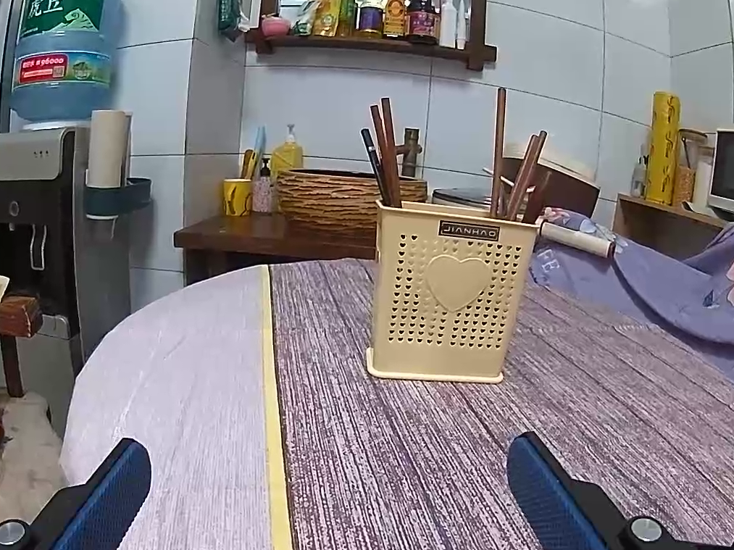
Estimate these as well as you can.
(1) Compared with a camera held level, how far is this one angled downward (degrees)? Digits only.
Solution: 15
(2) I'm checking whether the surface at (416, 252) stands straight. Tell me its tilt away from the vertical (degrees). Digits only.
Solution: 1
